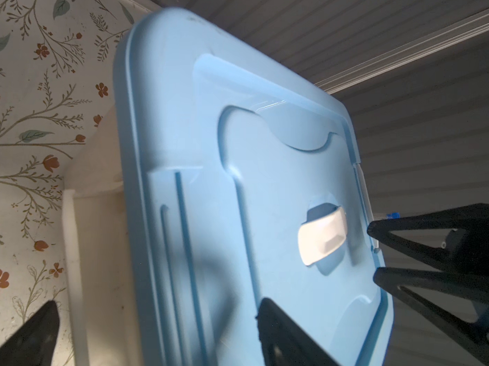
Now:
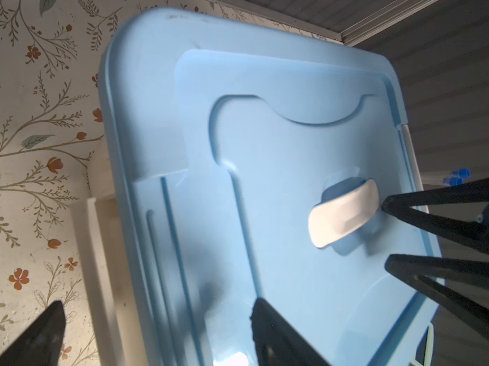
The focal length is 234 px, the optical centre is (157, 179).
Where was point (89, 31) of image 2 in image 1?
[97, 42]
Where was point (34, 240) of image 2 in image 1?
[20, 239]
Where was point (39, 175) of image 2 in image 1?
[33, 171]
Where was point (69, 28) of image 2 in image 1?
[79, 36]
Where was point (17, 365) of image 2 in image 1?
on the gripper
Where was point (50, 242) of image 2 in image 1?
[37, 244]
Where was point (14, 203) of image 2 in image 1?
[3, 197]
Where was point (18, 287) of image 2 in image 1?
out of view
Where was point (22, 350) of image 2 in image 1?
on the gripper
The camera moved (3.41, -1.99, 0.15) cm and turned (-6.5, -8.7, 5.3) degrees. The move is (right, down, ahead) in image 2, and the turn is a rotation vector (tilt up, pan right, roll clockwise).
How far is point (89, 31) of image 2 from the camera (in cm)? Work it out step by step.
Same point in image 1: (97, 42)
Lens distortion: small, but non-square pixels can throw off triangulation
Depth ≈ 28.0 cm
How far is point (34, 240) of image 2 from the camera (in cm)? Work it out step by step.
Same point in image 1: (20, 239)
Lens distortion: small
With the camera's turn undone = (20, 239) rotated by (6.5, 8.7, -5.3) degrees = (71, 218)
Disparity in x = 71 − 34 = 37 px
Pixels from centre = 71 − 157 = -86 px
Depth = (focal length × move right − pixels from centre × move ahead) / disparity = (234 × 3.41 − (-86) × 0.15) / 37 = (797.94 − (-12.9)) / 37 = 810.84 / 37 = 21.9 cm
